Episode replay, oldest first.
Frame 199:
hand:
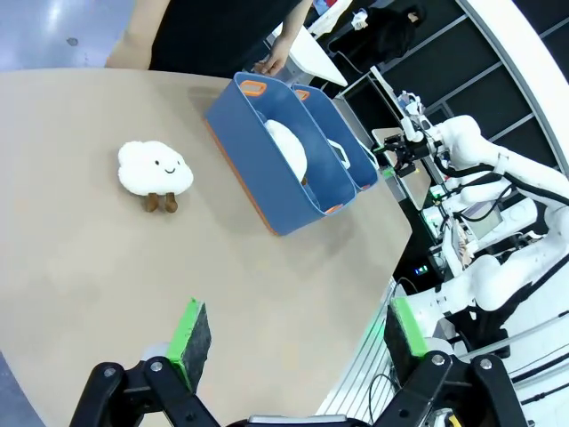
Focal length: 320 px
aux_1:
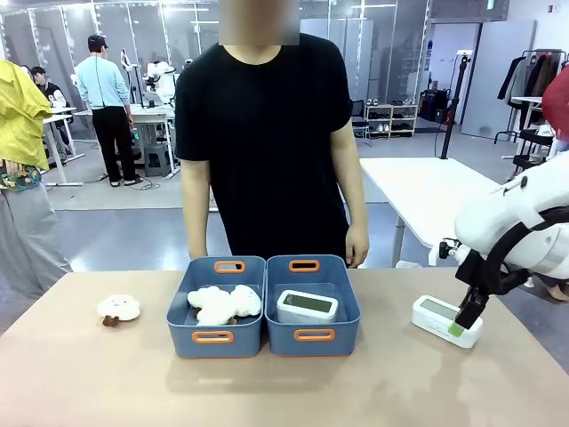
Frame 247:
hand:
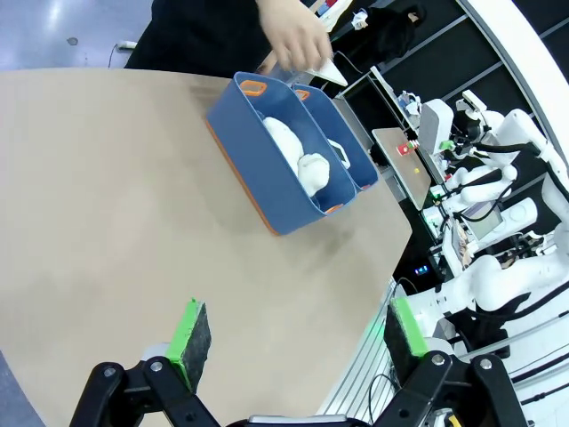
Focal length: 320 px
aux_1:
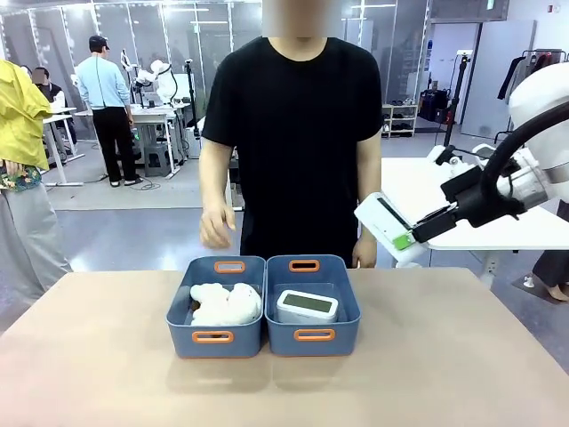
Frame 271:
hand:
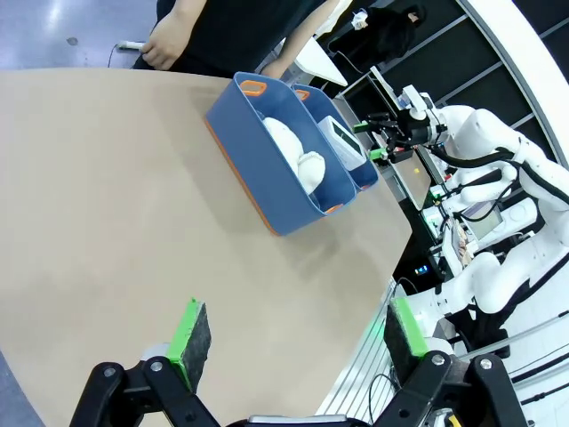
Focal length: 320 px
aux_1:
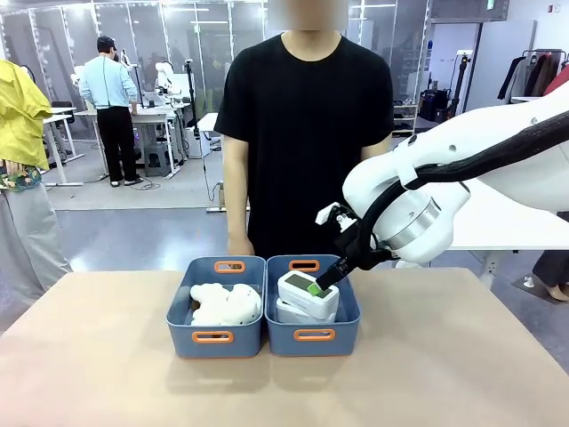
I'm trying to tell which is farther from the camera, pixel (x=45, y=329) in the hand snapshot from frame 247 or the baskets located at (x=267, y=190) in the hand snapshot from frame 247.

the baskets located at (x=267, y=190) in the hand snapshot from frame 247

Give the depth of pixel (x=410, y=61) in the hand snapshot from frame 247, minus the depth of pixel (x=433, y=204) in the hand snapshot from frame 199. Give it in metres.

1.89 m

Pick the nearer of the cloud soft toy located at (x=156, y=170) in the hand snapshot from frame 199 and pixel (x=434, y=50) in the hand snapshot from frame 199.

the cloud soft toy located at (x=156, y=170) in the hand snapshot from frame 199

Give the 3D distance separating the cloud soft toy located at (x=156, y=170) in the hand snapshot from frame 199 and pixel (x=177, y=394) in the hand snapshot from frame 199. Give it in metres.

0.31 m

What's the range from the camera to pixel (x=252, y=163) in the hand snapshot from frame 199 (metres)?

0.50 m

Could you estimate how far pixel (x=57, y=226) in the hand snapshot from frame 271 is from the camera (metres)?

0.27 m

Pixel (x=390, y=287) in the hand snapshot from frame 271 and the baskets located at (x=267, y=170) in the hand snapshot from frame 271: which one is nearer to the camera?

the baskets located at (x=267, y=170) in the hand snapshot from frame 271

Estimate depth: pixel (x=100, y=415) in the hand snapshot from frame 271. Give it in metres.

0.07 m

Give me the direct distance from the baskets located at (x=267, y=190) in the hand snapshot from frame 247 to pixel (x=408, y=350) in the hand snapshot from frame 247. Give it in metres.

0.41 m

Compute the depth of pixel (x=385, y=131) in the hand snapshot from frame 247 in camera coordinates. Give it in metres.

2.26 m

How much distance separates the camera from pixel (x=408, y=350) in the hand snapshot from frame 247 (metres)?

0.10 m

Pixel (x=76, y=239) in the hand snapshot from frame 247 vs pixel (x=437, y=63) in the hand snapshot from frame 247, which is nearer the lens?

pixel (x=76, y=239) in the hand snapshot from frame 247

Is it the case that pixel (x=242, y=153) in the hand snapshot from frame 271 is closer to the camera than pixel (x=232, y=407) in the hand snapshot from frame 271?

no

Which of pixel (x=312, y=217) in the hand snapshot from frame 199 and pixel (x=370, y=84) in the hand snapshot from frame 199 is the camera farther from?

pixel (x=370, y=84) in the hand snapshot from frame 199

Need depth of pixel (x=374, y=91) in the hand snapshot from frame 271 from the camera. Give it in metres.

4.61 m

